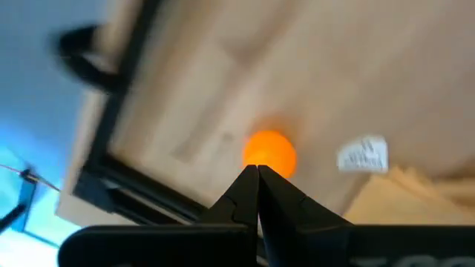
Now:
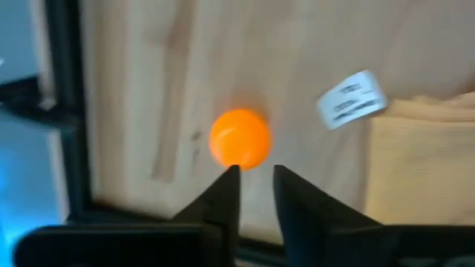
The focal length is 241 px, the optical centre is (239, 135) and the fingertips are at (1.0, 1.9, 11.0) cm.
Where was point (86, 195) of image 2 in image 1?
[105, 151]
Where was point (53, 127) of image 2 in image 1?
[97, 89]
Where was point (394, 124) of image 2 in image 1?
[385, 184]
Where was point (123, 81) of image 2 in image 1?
[183, 72]
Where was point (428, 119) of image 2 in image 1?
[410, 191]
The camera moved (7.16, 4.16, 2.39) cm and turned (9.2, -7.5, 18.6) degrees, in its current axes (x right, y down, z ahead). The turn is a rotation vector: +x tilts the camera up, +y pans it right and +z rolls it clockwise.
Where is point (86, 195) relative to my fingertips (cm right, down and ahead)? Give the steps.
In image 1: (105, 151)
Lens distortion: small
Corrected for the turn = (105, 151) rotated by (-9.2, 7.5, -18.6) degrees = (157, 224)
Disparity in x = 157 - 86 = 71 px
Pixels from centre = 157 - 239 = -82 px
Depth = (focal length * move right - pixels from centre * move ahead) / disparity = (241 * 7.16 - (-82) * 2.39) / 71 = (1725.56 - (-195.98)) / 71 = 1921.54 / 71 = 27.1 cm
Right of the camera: about -17.4 cm
Down from the camera: about 6.8 cm
From the fingertips = (right, down, depth) - fingertips = (-17.4, 6.8, 27.1) - (1.0, 1.9, 11.0) = (-18.4, 4.9, 16.1) cm
If I closed now, would that point be between the fingertips? no
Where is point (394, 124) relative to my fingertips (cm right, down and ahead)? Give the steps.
In image 1: (385, 184)
Lens distortion: small
Corrected for the turn = (385, 184) rotated by (-9.2, 7.5, -18.6) degrees = (454, 170)
Disparity in x = 454 - 394 = 60 px
Pixels from centre = 454 - 239 = 215 px
Depth = (focal length * move right - pixels from centre * move ahead) / disparity = (241 * 7.16 - 215 * 2.39) / 60 = (1725.56 - 513.85) / 60 = 1211.71 / 60 = 20.2 cm
Right of the camera = (x - centre x) * depth / focal length = (394 - 239) * 20.2 / 241 = 13.0 cm
Down from the camera = (y - centre y) * depth / focal length = (124 - 135) * 20.2 / 241 = -0.9 cm
From the fingertips = (right, down, depth) - fingertips = (13.0, -0.9, 20.2) - (1.0, 1.9, 11.0) = (12.0, -2.8, 9.2) cm
If I closed now, would that point be between the fingertips? no
